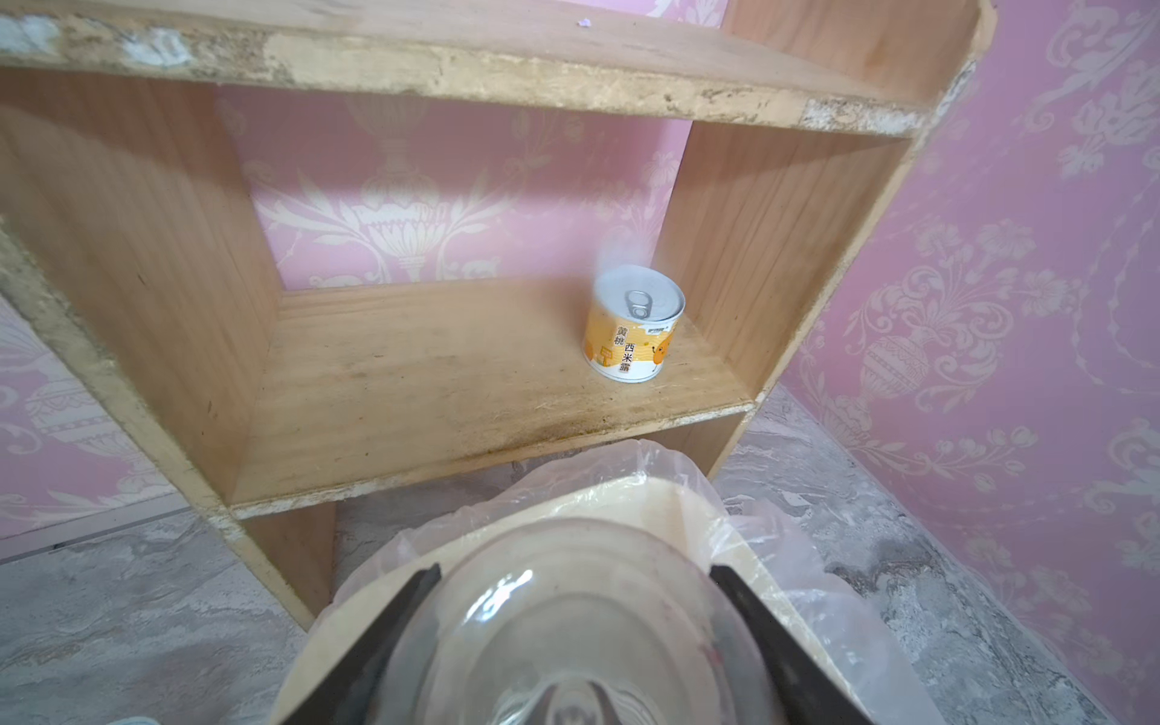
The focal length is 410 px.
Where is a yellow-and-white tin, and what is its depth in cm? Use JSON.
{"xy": [634, 330], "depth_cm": 31.0}
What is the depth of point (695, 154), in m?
0.385
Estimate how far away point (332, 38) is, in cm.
11.8
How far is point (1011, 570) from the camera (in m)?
0.523
